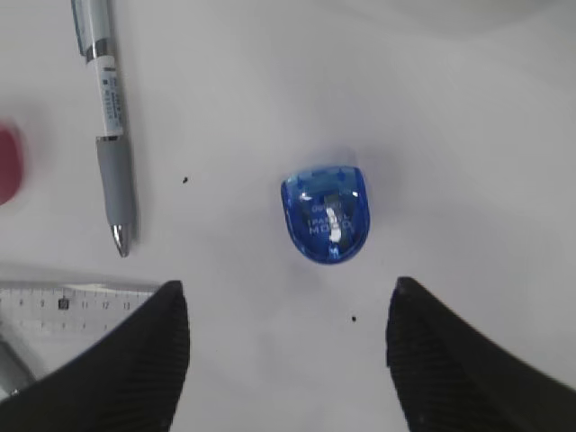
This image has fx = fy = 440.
Operator: Ranking the objects by how close they appear to the image's bottom edge, closest first, does the ruler seen at (x=73, y=301) rank above the grey-grip pen seen at (x=111, y=135)?
(A) yes
(B) no
Robot: (A) yes
Operator: If the photo were rotated 90 degrees clockwise, which would be further left: the grey-grip pen seen at (x=111, y=135) or the ruler seen at (x=73, y=301)?
(A) the ruler
(B) the grey-grip pen
Robot: (A) the ruler
